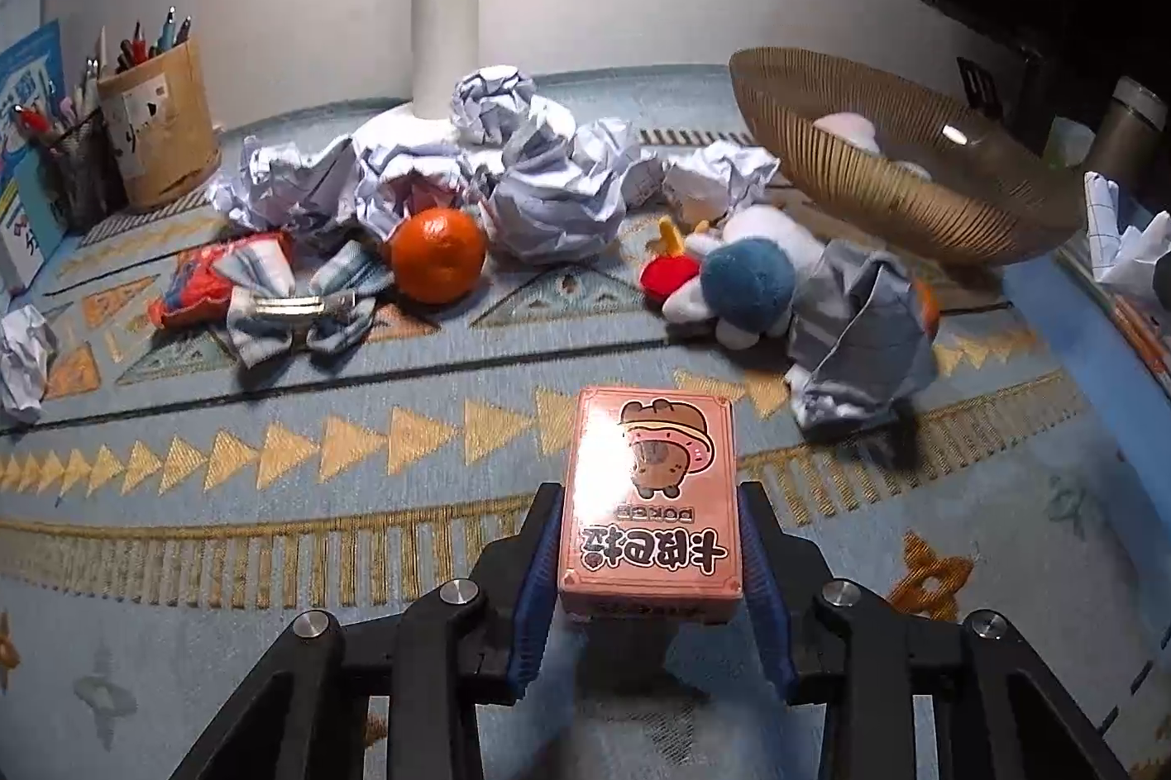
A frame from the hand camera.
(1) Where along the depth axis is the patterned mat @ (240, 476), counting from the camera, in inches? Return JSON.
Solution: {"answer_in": 5.4}
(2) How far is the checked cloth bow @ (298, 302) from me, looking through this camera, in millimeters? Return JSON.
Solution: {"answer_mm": 171}
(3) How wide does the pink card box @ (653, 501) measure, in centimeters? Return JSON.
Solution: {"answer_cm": 3.9}
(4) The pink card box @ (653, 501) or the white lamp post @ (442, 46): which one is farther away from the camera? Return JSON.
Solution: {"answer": "white lamp post"}
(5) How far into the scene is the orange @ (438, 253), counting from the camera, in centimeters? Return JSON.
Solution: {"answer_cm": 18.7}
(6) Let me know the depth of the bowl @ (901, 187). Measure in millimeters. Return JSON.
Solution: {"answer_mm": 210}
